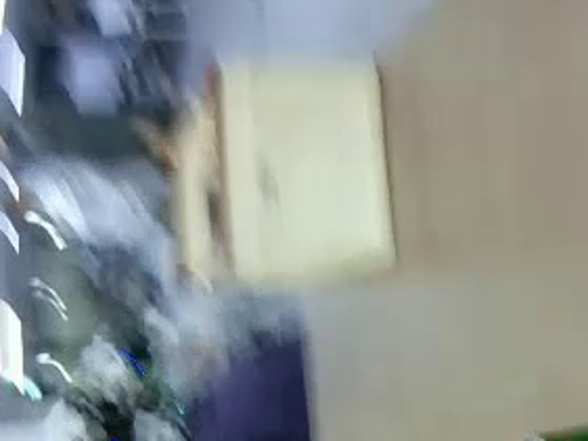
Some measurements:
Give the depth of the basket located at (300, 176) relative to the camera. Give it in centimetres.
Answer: It's 86.9 cm away.
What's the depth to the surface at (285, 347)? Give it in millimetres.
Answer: Close to 2303 mm.
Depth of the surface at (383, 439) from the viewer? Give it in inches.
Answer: I'd estimate 36.6 in.
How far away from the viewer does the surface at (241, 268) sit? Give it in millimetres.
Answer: Close to 839 mm.
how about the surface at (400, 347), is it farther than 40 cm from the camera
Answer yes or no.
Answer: Yes.
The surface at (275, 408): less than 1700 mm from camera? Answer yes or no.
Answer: No.
